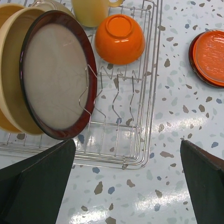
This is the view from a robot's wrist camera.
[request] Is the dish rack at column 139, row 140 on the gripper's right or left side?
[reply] right
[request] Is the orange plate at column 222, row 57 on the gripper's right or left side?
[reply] right
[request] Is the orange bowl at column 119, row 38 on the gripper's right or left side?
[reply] left
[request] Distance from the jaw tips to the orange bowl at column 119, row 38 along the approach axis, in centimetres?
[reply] 28.0 cm
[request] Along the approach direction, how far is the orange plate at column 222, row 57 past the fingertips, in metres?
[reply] 0.320 m
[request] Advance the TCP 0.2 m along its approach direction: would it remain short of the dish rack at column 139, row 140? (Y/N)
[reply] N
